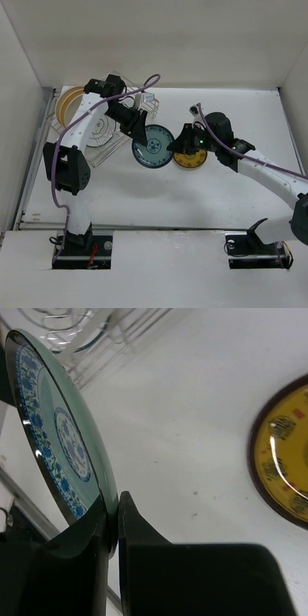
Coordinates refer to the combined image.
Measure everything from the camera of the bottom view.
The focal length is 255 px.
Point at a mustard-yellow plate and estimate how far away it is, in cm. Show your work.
Position in the image: (297, 469)
Opposite edges: (288, 384), (288, 520)
Apparent span = 520 - 384 = 136 px
Physical span: about 12.7 cm
Depth = focal length * physical span / apparent span = 255 * 12.7 / 136 = 23.8 cm
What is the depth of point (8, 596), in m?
0.030
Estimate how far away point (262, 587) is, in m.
0.030
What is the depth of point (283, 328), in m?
0.255
